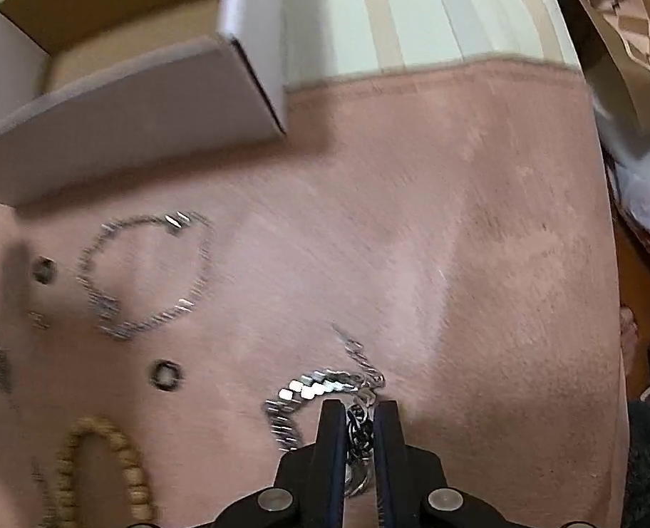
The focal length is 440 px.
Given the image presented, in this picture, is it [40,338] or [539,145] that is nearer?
[539,145]

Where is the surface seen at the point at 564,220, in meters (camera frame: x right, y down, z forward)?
(0.102, -0.020, 0.167)

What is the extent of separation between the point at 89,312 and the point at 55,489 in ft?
0.327

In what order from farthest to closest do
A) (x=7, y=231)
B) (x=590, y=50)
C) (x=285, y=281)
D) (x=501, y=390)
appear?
(x=590, y=50), (x=7, y=231), (x=285, y=281), (x=501, y=390)

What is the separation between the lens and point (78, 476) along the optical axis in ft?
0.586

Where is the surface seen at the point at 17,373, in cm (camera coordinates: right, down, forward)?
(-17.5, 5.7, 19.7)

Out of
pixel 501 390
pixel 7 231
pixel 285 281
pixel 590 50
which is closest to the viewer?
pixel 501 390

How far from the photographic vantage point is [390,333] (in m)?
0.169

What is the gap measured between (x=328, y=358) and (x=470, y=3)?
0.639 feet

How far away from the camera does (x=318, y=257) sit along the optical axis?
18.1 centimetres

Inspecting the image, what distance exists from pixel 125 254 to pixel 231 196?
60 millimetres

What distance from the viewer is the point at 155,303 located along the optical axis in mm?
190

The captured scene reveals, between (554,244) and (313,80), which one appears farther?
(313,80)

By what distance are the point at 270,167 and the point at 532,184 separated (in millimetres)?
115

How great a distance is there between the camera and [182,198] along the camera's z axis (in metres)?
0.198

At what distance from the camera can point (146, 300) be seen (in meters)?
0.191

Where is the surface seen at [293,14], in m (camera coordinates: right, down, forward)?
(-0.019, -0.137, 0.213)

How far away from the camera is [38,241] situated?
8.32 inches

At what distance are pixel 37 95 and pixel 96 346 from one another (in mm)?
185

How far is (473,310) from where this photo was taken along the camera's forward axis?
16.6 centimetres

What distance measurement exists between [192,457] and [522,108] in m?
0.216

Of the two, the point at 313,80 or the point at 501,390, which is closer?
the point at 501,390

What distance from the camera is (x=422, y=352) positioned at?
0.166m
